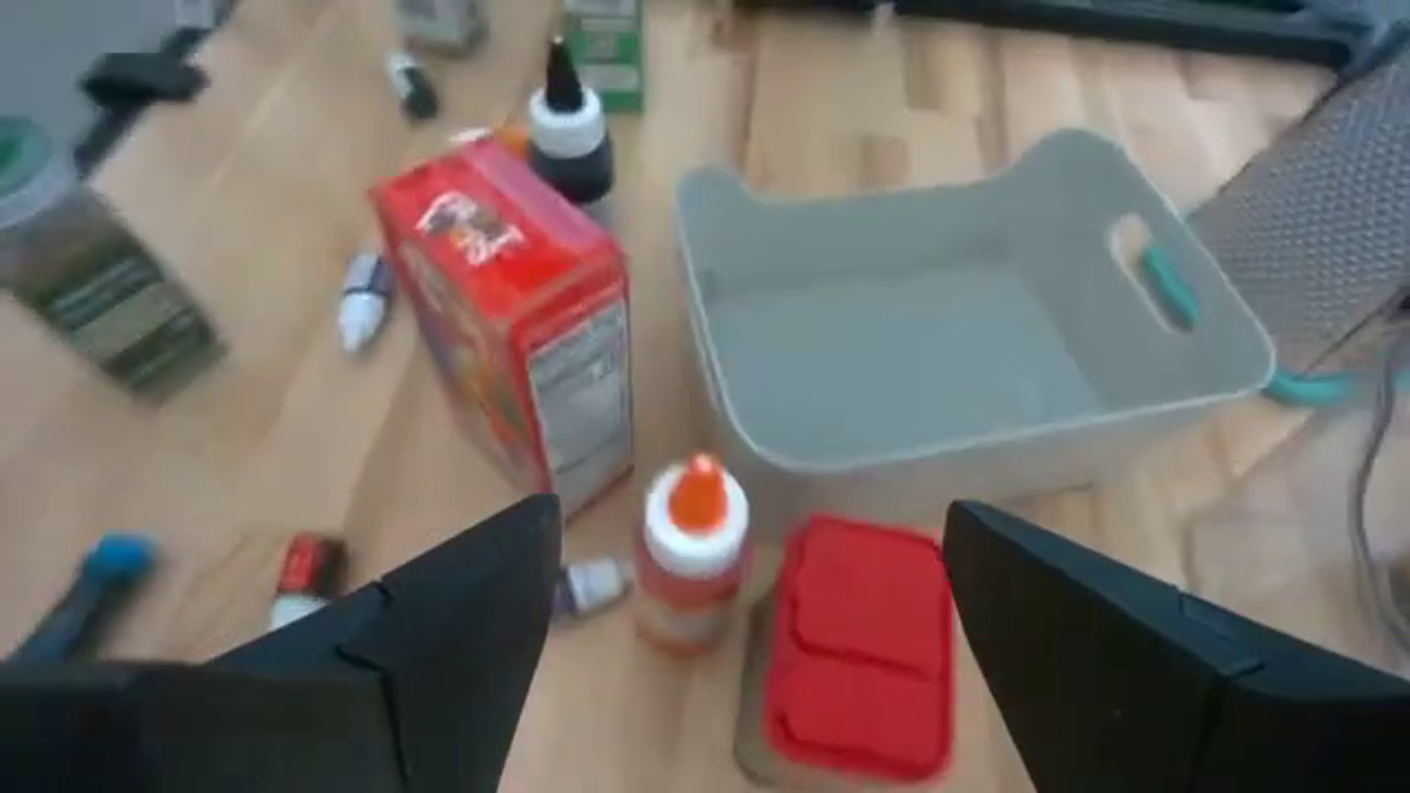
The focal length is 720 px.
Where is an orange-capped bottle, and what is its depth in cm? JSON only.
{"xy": [692, 551], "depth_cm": 18.2}
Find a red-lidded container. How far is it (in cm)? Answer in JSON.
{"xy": [849, 668], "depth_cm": 18.0}
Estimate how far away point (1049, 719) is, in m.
0.08
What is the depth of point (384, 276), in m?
0.33
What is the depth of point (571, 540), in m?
0.28
